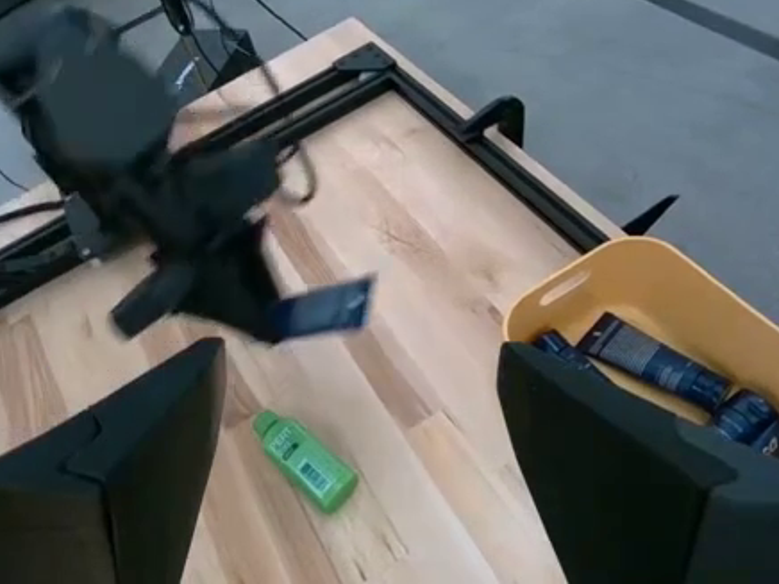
Would the small green bottle located at (317, 470) go between two walls 85 millimetres apart? (yes/no)
yes

I'd like to know the distance between the yellow bin located at (635, 279) and the small green bottle located at (317, 470). I need it in millimeters.
about 293 millimetres

How long would the small green bottle located at (317, 470) be if I held it up to a ruler in millimeters?
about 102 millimetres

